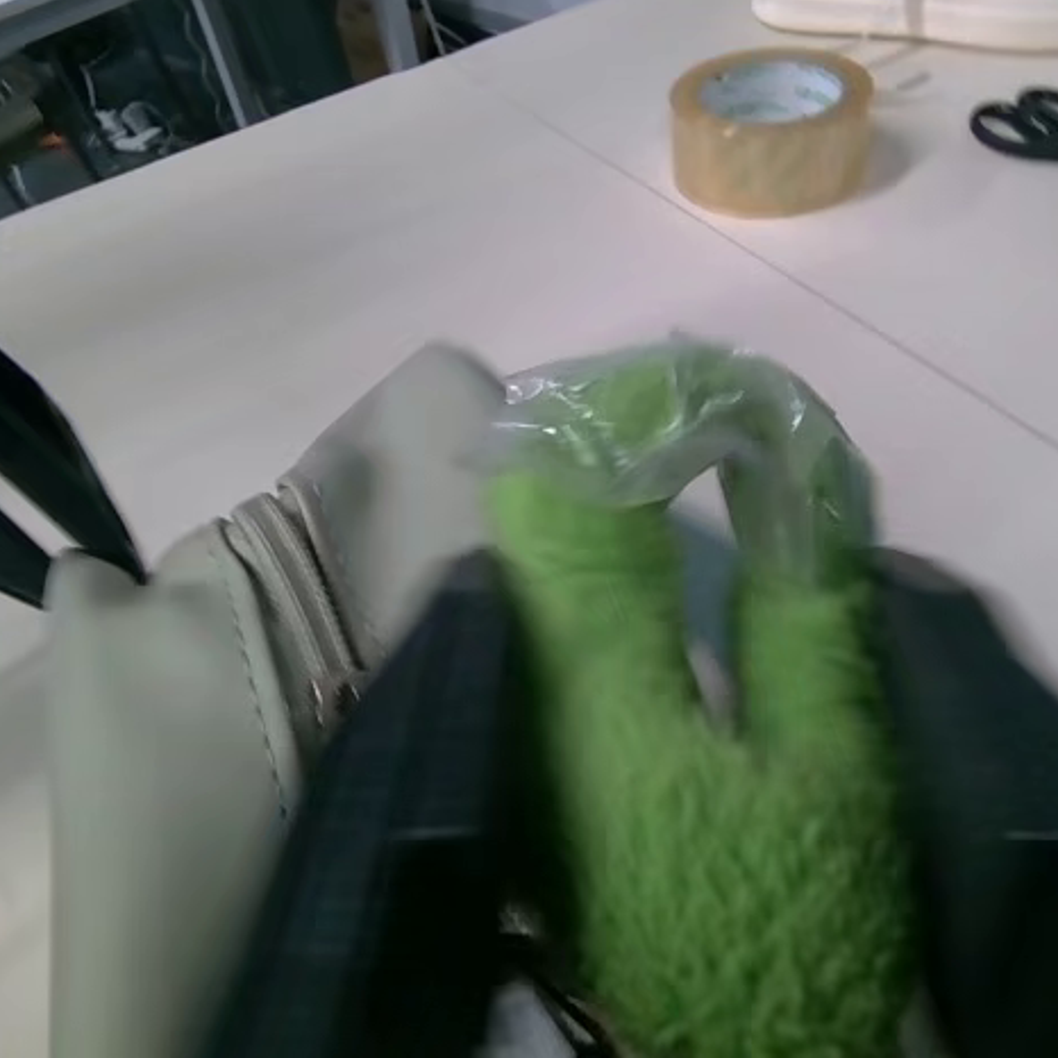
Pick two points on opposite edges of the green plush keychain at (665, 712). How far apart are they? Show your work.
Physical size: about 2.8 cm
Edges: (535, 725), (876, 691)
Apparent size = sqrt((876 - 535)^2 + (725 - 691)^2) = 343 px
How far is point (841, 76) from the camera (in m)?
0.456
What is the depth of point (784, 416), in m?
0.085
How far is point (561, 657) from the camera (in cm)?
7.6
